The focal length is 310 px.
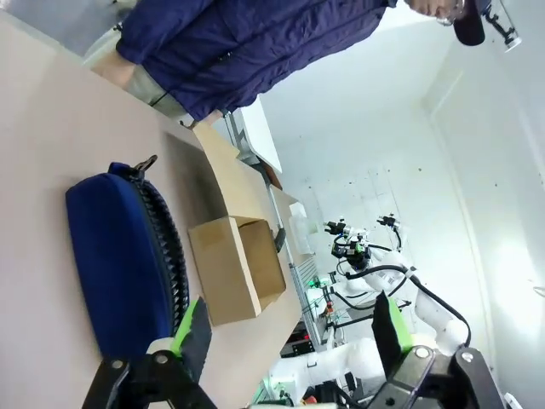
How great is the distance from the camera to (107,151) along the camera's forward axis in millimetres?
391

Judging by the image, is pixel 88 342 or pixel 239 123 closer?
pixel 88 342

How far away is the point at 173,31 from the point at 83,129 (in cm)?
29.3

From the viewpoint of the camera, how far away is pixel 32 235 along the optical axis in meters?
0.238

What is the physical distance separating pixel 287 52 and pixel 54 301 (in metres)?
0.635

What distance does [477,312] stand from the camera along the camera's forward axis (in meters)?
3.088

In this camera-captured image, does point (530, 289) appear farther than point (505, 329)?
No

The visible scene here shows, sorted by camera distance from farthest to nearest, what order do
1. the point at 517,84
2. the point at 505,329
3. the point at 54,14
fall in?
the point at 505,329 > the point at 517,84 > the point at 54,14

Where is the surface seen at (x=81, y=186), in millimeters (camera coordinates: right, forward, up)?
(-205, 287, 25)

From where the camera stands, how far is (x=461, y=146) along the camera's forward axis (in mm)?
2881

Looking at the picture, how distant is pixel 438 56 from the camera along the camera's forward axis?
233.2 cm

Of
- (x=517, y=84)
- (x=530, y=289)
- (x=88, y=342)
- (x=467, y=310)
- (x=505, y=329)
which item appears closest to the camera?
(x=88, y=342)

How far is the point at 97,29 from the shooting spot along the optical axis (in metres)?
1.470

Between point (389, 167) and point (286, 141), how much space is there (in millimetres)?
1261

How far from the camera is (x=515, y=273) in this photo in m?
2.303

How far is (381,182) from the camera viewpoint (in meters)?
3.467

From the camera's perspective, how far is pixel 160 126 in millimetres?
562

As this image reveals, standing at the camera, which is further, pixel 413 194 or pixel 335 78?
pixel 413 194

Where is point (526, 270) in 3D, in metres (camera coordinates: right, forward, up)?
(2.309, 2.089, -0.557)

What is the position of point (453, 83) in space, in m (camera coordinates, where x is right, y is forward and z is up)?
(1.784, 2.510, 1.244)

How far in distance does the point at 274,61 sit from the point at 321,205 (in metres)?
3.049

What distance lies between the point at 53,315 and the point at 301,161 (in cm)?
356.5

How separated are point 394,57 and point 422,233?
203.1cm
